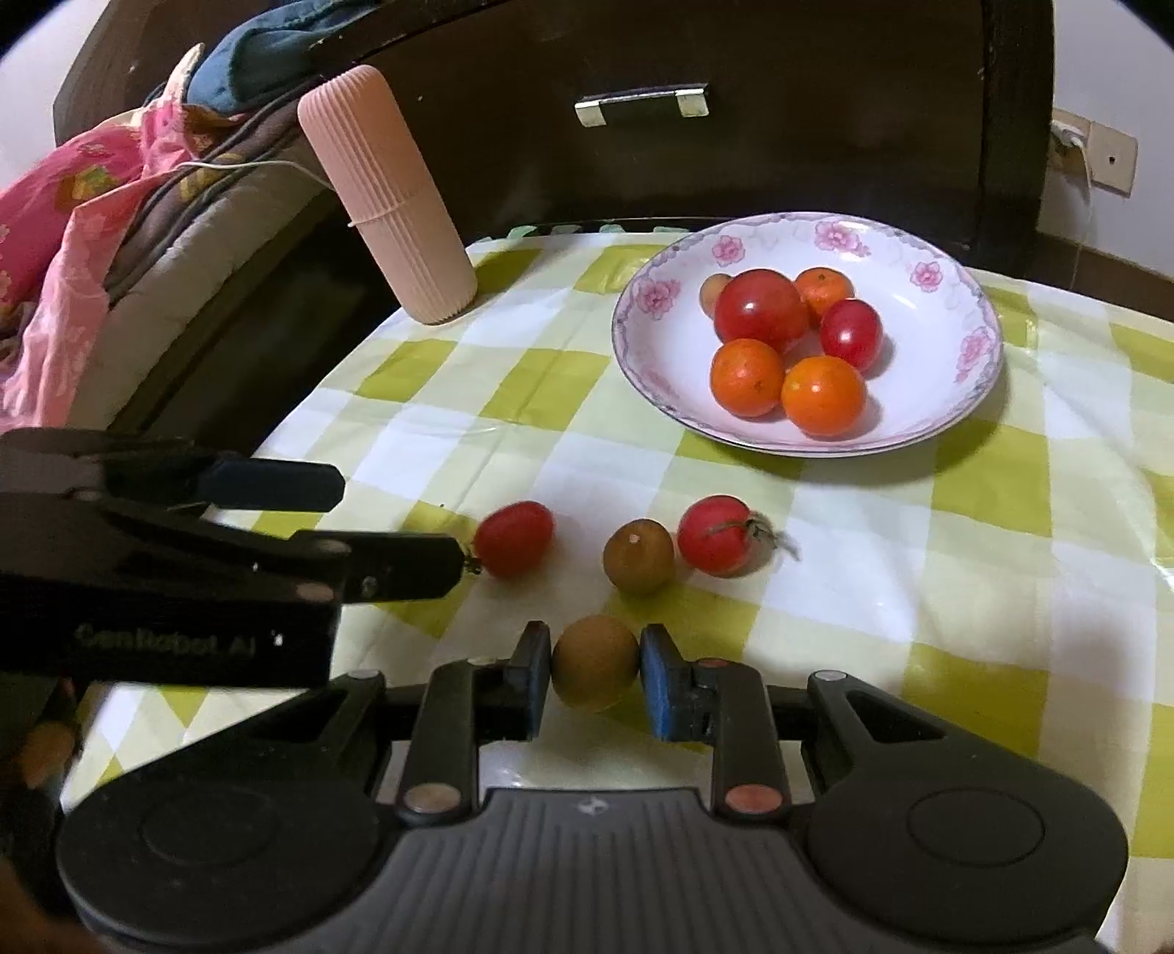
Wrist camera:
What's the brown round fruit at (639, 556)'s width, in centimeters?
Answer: About 2.7 cm, judging by the image.
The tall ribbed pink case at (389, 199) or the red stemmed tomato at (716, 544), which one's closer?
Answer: The red stemmed tomato is closest.
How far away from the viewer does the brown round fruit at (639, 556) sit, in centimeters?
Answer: 18.9 cm from the camera.
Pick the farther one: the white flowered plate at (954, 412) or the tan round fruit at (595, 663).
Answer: The white flowered plate is more distant.
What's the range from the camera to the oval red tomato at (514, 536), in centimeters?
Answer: Looks like 20.6 cm.
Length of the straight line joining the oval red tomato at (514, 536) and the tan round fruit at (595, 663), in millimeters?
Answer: Estimated: 84 mm.
